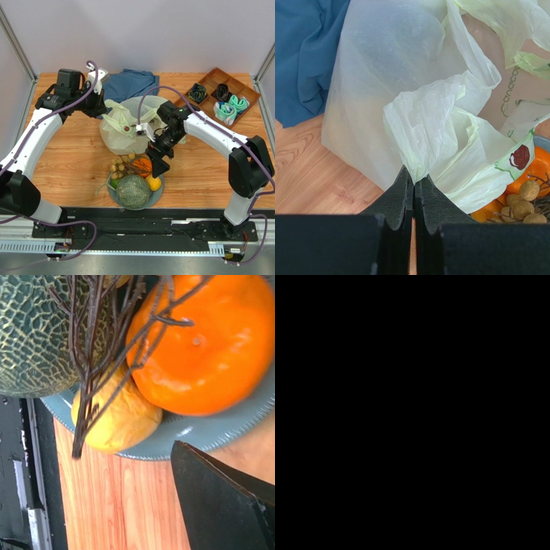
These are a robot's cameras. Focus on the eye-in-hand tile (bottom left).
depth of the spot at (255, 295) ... 16.3 centimeters
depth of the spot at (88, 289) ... 14.7 centimeters
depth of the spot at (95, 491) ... 29.4 centimeters
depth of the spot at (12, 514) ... 34.4 centimeters
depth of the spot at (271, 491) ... 9.6 centimeters
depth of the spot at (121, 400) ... 19.4 centimeters
